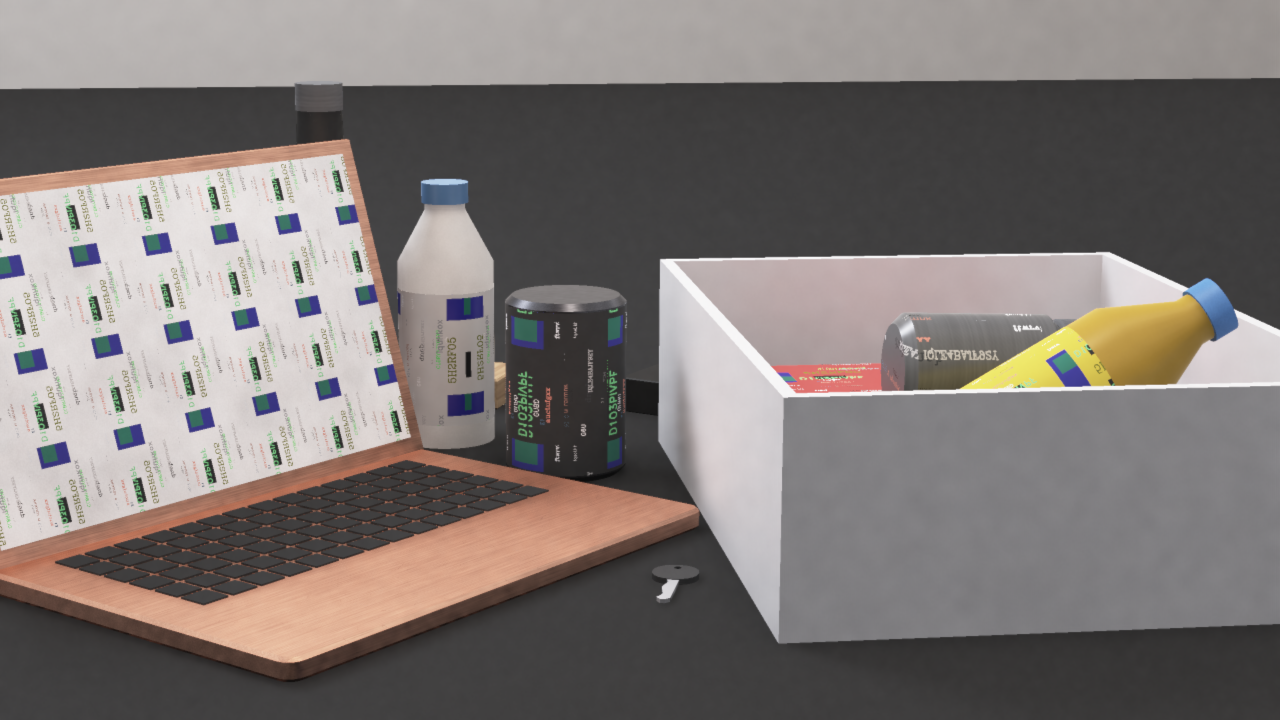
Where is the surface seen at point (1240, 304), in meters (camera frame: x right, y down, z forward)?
(0.531, -0.049, 1.923)

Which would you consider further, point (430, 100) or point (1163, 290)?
point (430, 100)

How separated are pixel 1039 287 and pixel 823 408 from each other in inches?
17.96

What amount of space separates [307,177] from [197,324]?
0.133 meters

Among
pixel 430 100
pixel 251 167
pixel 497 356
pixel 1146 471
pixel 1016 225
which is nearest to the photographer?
pixel 1146 471

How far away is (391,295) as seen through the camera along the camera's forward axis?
1938 millimetres

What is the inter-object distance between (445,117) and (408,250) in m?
2.177

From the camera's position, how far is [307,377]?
1.283m

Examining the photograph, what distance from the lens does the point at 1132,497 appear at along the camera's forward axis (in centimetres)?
104.3

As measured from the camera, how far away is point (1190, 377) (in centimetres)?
128.4

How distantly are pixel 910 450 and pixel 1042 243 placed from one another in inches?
50.51

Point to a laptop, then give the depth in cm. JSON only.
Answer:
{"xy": [248, 425], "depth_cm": 124.2}

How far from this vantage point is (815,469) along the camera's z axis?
1.018 m

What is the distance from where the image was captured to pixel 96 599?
3.458 ft

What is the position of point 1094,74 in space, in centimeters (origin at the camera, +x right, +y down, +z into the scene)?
(91.8, -57.6, 439.3)

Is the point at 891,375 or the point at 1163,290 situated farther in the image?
the point at 1163,290

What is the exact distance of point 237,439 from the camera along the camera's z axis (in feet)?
4.047

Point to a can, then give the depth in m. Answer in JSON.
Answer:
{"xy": [566, 381], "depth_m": 1.300}

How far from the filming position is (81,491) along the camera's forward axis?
1.145 meters
